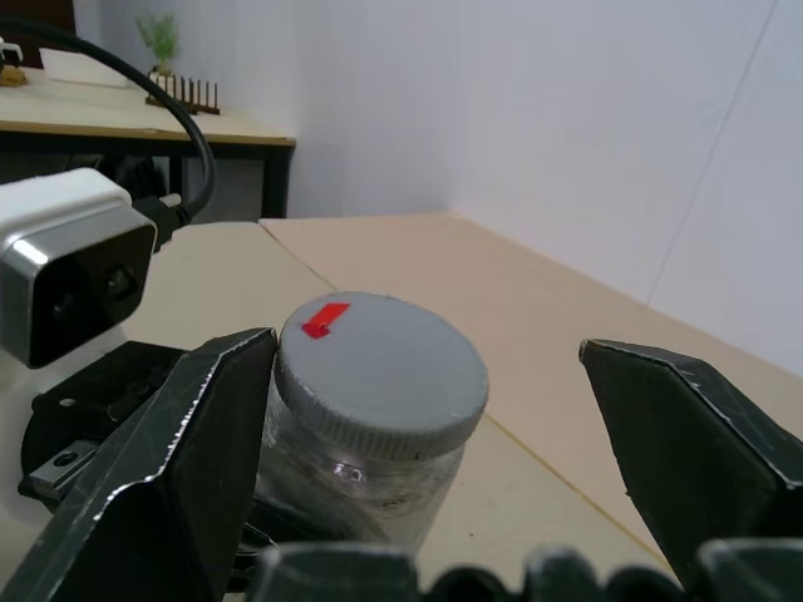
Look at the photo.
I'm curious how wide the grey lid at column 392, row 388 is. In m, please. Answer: 0.041
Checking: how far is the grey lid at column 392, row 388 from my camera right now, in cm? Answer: 9.7
